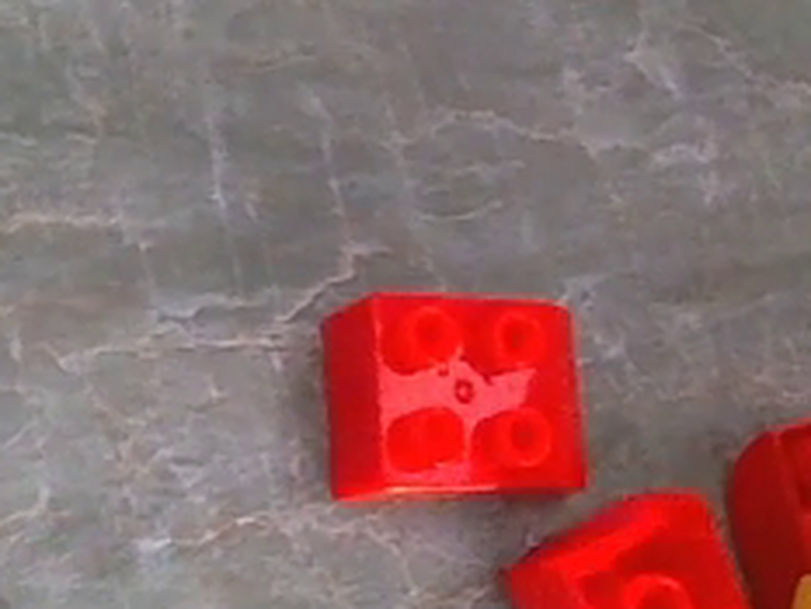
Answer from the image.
Planning a pinch grasp: is the square red brick near [450, 394] narrower than the 20 mm finger gap?
no
